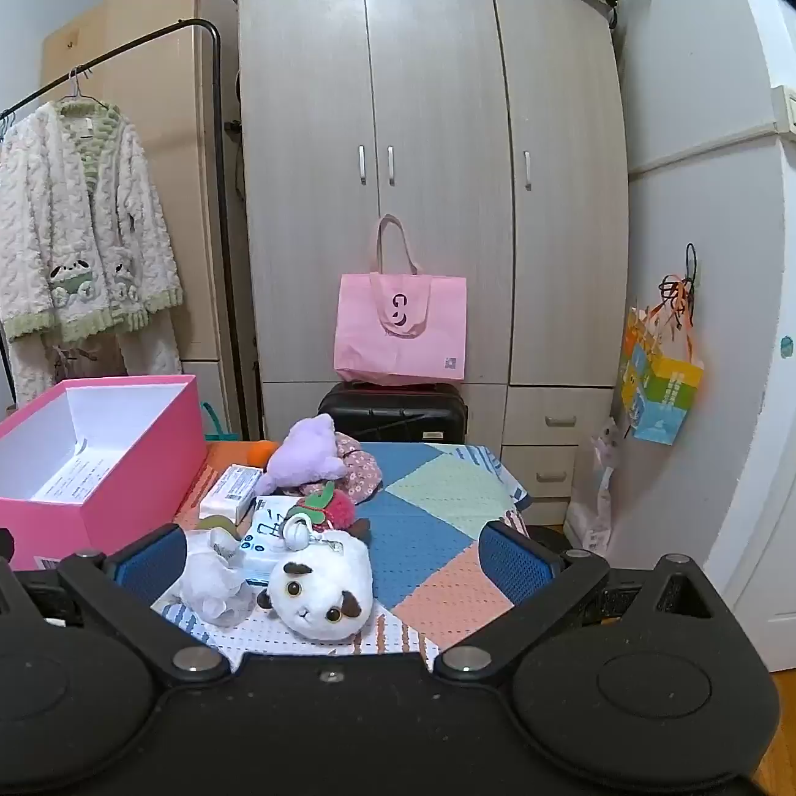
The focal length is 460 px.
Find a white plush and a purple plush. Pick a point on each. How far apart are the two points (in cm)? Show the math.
White plush: at (319, 589), depth ≈ 28.1 cm
Purple plush: at (305, 457), depth ≈ 45.7 cm
Gap in the image plane ≈ 7.5 cm
Depth gap = 45.7 - 28.1 = 17.6 cm
Straight-line distance = sqrt(gap in the image plane^2 + depth gap^2) = sqrt(7.5^2 + 17.6^2) = 19.1 cm
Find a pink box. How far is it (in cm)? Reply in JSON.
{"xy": [122, 465], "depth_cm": 34.1}
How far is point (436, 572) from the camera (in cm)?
36.4
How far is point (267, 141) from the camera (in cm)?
101.3
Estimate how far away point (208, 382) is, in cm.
144.3
